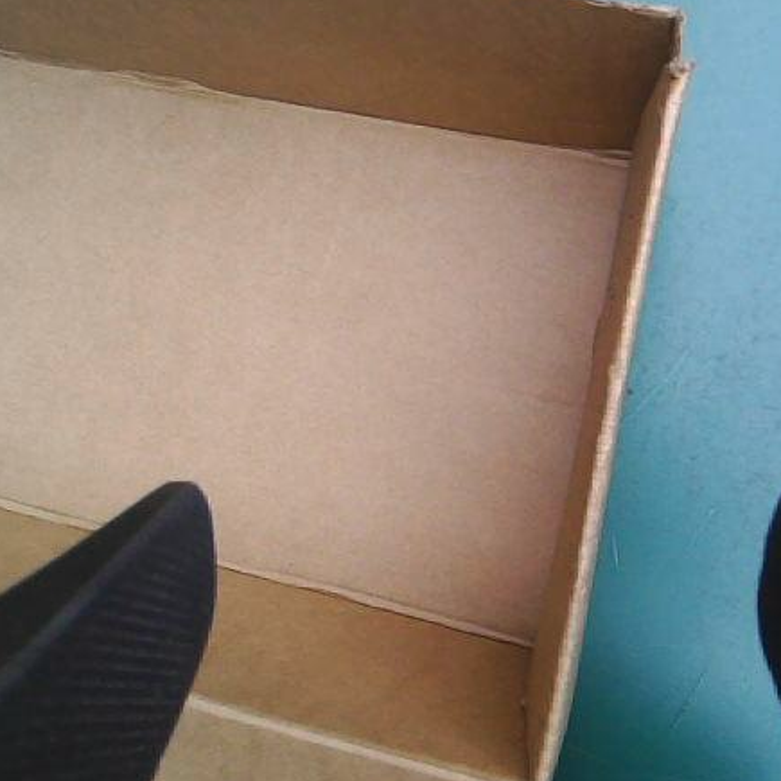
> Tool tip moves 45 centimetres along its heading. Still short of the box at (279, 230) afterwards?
Nope
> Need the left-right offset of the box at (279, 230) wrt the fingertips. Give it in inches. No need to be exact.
Maybe 3 inches to the left.
